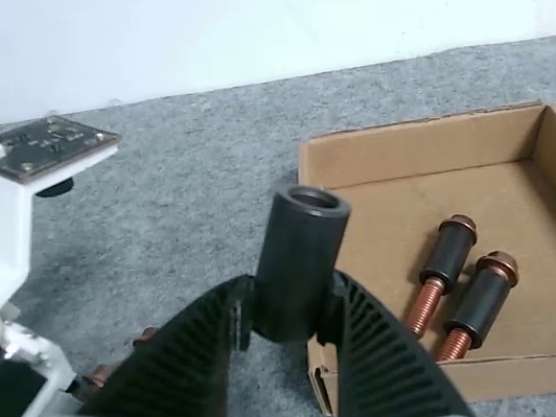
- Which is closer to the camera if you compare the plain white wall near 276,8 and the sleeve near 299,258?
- the sleeve
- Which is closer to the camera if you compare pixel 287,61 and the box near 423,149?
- the box near 423,149
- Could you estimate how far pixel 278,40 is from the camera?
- around 17.1 inches
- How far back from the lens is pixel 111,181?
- around 14.9 inches
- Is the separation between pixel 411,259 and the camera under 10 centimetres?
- no
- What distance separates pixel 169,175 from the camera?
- around 14.5 inches
